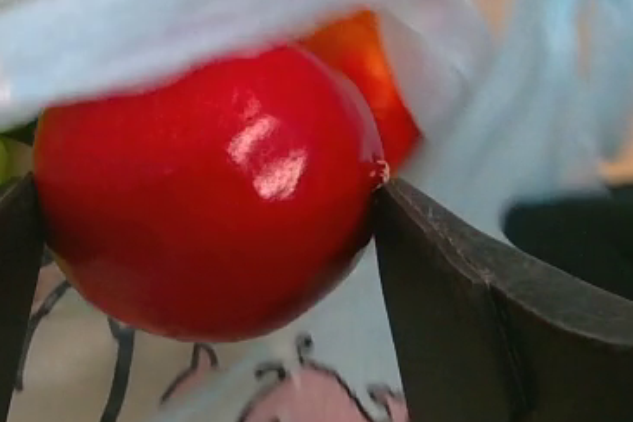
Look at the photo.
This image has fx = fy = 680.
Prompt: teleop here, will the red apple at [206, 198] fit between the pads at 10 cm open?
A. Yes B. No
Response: A

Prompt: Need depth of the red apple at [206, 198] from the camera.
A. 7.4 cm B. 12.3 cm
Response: B

